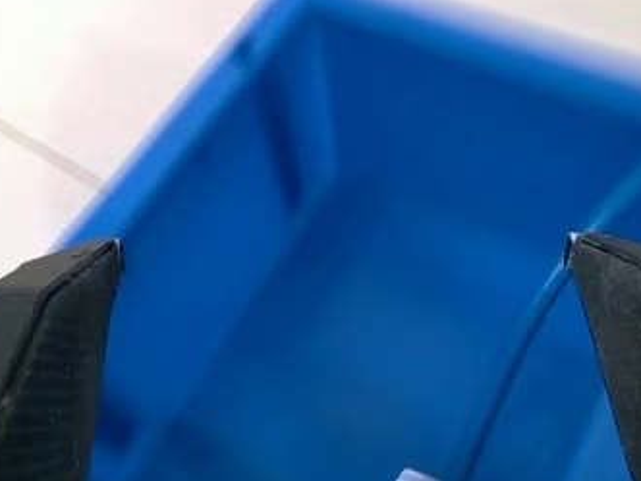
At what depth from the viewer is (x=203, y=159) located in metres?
0.204

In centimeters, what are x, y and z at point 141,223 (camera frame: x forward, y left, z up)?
(19.1, 4.5, 0.4)

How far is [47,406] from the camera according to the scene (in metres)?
0.071

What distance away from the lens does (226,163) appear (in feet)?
0.700

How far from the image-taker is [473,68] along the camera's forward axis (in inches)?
7.86

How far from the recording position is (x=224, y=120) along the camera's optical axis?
0.671ft

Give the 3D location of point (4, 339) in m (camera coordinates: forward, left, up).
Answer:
(0.069, 0.029, -0.009)

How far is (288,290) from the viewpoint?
251 millimetres

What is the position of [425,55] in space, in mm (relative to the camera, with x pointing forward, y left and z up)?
(205, -28, 50)

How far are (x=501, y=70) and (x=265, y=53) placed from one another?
0.063m

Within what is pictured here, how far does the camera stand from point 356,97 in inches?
9.19

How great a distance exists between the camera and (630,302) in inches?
3.53

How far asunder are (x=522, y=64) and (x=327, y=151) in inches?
3.21

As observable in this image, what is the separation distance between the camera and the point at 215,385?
237 mm

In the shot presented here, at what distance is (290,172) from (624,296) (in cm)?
16.1
